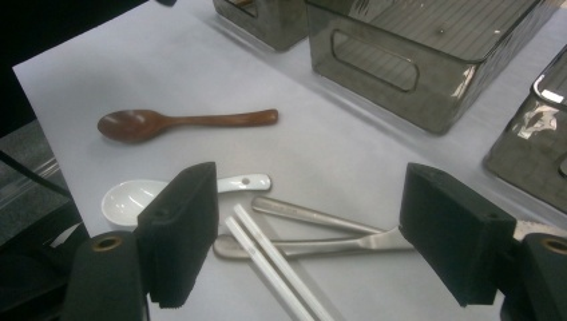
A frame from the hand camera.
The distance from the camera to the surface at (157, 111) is 31.4 cm.
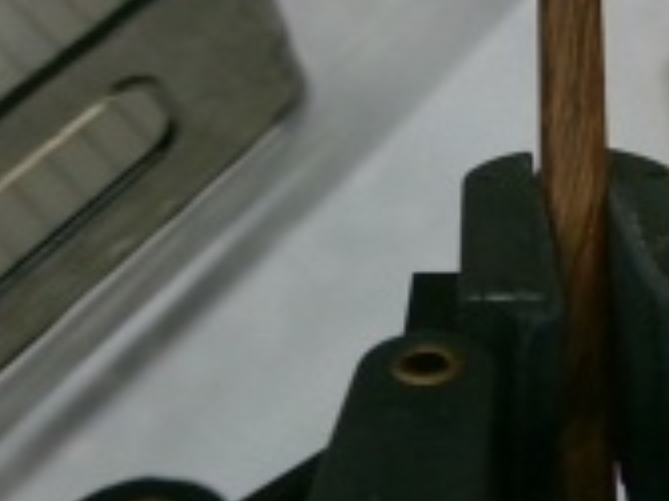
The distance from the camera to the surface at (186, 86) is 17.9 cm.
